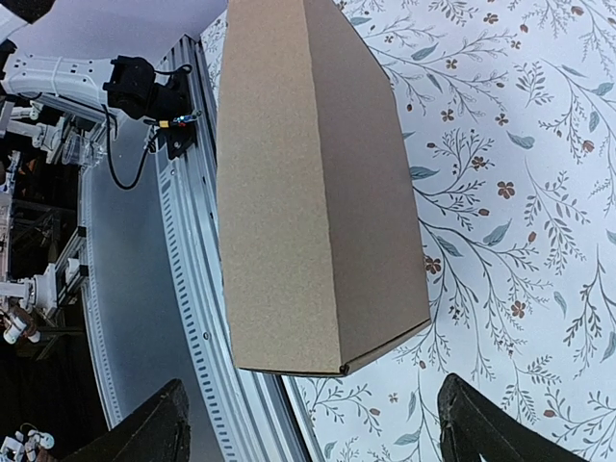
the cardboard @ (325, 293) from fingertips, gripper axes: 6mm to the right, then 8mm up, then 47mm forward.
